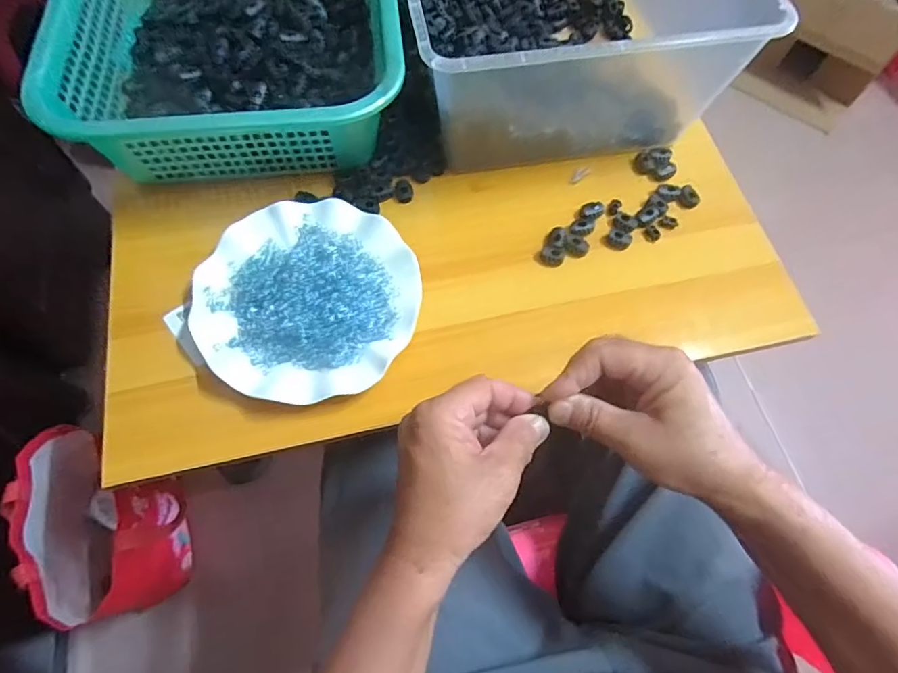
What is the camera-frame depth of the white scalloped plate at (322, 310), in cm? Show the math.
Opposite edges: (190, 301), (422, 301)
Actual size parallel to the image plane ≈ 19.4 cm
Size in pixels = 422 − 190 = 232 px
Focal length ≈ 510 px
Distance from the camera = focal length × actual size ÷ size in pixels = 510 × 19.4 ÷ 232 = 42.6 cm
